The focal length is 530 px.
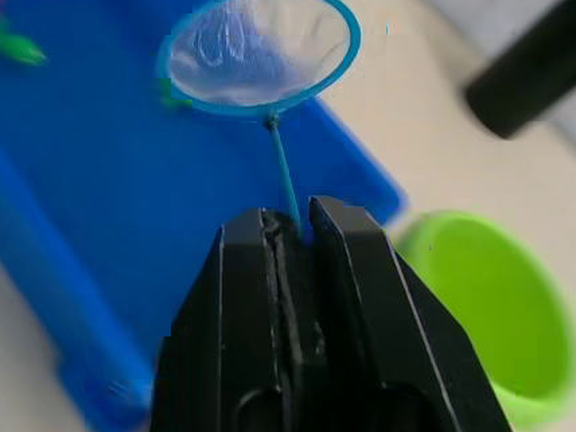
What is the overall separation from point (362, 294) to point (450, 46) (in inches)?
25.02

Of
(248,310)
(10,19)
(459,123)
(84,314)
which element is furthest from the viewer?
(459,123)

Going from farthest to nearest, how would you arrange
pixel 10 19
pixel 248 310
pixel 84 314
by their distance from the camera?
pixel 10 19 > pixel 84 314 > pixel 248 310

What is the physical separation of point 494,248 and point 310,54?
19.7 cm

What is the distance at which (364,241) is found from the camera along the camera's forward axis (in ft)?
0.238

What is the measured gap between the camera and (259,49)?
197mm

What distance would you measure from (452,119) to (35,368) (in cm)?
45.2

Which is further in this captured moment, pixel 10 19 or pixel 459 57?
pixel 459 57

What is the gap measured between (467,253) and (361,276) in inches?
11.16

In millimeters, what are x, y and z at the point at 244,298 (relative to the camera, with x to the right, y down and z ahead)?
(-5, 10, 65)

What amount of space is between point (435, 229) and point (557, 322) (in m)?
0.096

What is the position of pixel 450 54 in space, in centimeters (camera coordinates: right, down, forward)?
(19.1, -19.1, 62.2)

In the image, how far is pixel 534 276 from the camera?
33.9cm

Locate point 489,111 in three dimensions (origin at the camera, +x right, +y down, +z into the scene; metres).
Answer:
(0.204, -0.107, 0.540)

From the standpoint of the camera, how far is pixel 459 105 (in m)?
0.566

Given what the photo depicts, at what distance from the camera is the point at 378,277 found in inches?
2.64

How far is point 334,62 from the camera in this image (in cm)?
20.5

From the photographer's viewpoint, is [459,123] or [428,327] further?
[459,123]

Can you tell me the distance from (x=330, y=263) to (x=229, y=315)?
0.67 inches

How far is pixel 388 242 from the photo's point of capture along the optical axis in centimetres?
7.3

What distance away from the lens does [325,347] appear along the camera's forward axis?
6.6cm

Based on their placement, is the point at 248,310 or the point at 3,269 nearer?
the point at 248,310

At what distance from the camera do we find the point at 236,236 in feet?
0.250
